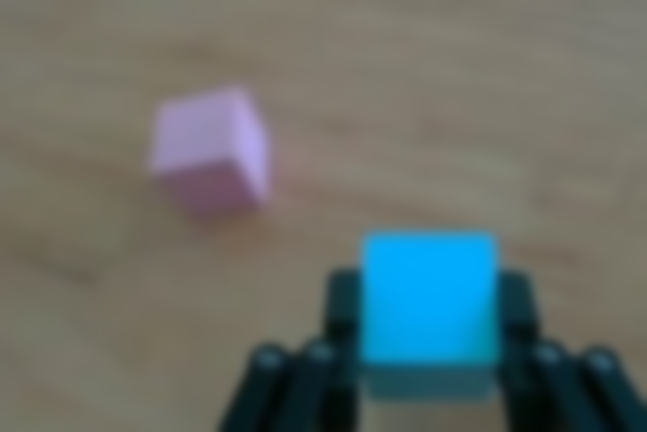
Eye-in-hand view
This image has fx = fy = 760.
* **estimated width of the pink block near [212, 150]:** 4.2 cm
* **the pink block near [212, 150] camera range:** 24.8 cm
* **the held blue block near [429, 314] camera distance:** 16.3 cm
